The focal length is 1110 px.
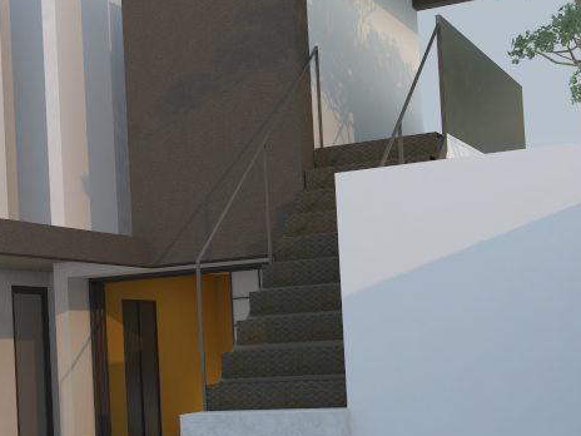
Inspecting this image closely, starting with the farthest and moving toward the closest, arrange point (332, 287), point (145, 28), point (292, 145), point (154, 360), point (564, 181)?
point (154, 360) > point (145, 28) > point (292, 145) > point (332, 287) > point (564, 181)

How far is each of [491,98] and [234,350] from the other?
4.52 m

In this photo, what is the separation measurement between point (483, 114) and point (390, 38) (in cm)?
180

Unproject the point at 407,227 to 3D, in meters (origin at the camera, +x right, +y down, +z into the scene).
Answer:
(0.73, 0.06, 6.94)

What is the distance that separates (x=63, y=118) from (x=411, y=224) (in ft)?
17.5

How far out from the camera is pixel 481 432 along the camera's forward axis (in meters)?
6.62

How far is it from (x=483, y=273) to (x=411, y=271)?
0.46 metres

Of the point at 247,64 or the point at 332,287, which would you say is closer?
the point at 332,287

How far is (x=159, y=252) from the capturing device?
10143mm

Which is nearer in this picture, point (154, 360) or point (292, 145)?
point (292, 145)

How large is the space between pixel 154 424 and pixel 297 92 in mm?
4451

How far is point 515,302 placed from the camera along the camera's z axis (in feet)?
21.7

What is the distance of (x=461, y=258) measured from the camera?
6779 millimetres

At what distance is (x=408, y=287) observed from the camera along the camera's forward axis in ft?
22.6

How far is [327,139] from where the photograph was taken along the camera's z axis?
10.2m

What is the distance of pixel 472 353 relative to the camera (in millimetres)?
6692

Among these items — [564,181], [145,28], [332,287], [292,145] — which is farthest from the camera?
[145,28]

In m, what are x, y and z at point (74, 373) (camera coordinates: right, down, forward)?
(-2.15, 1.55, 10.85)

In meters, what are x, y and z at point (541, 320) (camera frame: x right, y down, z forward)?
(1.48, 0.60, 6.55)

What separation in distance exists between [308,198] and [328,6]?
2.22 metres

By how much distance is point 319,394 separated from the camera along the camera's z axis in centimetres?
727

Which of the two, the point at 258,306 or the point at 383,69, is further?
the point at 383,69

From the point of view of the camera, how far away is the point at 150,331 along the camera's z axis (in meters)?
12.3
